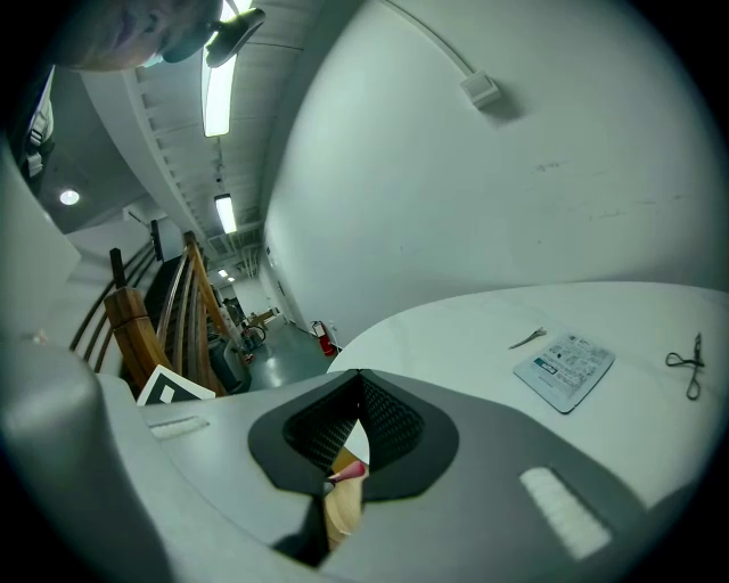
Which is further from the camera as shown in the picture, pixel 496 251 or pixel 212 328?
pixel 212 328

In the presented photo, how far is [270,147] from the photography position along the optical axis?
1387 mm

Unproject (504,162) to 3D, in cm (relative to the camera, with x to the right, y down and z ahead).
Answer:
(37.4, -33.8, 31.9)

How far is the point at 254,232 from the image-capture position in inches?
128.82

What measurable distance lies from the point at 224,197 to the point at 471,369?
2.505 meters

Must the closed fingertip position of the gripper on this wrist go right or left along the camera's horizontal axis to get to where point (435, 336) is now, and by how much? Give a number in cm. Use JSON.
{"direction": "right", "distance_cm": 18.2}

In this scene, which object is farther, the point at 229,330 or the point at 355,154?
the point at 229,330

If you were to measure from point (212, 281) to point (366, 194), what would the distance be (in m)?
5.077

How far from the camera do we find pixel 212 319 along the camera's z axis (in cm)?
200.7

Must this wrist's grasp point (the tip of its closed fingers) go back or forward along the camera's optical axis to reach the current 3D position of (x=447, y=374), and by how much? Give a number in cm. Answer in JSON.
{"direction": "forward", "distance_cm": 16.3}

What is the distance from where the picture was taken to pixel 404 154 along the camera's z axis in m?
0.523

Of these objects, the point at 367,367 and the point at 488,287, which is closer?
the point at 367,367

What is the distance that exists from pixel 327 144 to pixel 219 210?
1842mm

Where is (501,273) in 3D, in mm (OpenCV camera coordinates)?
(426, -47, 448)

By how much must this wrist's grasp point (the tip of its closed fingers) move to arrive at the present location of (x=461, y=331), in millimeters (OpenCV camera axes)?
(236, 47, 257)

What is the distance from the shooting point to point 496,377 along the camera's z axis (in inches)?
8.33

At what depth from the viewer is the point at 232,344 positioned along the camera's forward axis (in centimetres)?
184.4

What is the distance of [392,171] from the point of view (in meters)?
0.594

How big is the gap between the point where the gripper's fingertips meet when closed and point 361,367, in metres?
0.308

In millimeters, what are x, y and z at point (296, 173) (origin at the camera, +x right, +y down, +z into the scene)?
(-529, -916, 1168)

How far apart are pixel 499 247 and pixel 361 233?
0.639 meters

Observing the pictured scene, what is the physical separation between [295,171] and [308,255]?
2.444 feet

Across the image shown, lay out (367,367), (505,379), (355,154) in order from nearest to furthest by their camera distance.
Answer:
(505,379), (367,367), (355,154)

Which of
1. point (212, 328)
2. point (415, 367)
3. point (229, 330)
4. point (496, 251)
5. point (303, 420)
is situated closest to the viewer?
point (303, 420)

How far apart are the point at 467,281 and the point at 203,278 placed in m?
3.058

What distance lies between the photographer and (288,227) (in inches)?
67.98

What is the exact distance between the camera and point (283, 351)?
2.642 m
